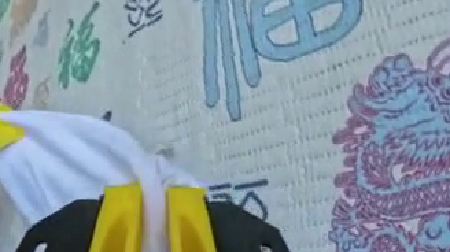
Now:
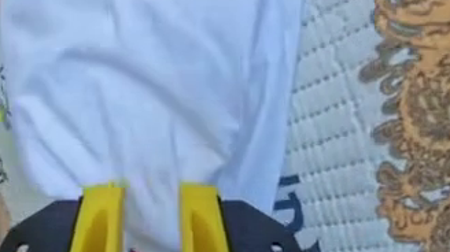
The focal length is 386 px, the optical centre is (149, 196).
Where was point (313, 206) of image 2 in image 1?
out of view
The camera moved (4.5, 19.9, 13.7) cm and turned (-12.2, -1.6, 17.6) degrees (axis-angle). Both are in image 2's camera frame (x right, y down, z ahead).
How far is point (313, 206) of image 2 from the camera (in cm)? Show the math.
Match in image 1: out of view, so can't triangulate
Depth: about 16.3 cm
